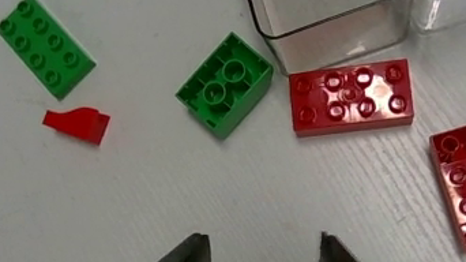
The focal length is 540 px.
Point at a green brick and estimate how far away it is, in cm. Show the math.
Position in the image: (233, 78)
Opposite edges: (197, 119), (257, 53)
Apparent size = √((257 − 197)² + (119 − 53)²) = 89 px
Physical size ≈ 5.0 cm
Depth = focal length × physical size ÷ apparent size = 540 × 5.0 ÷ 89 = 30.3 cm
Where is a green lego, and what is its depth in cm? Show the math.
Position in the image: (30, 30)
Opposite edges: (26, 64), (63, 29)
Apparent size = √((63 − 26)² + (64 − 29)²) = 51 px
Physical size ≈ 3.1 cm
Depth = focal length × physical size ÷ apparent size = 540 × 3.1 ÷ 51 = 32.8 cm
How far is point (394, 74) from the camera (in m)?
0.279
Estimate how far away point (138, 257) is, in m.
0.310
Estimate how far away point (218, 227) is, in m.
0.304
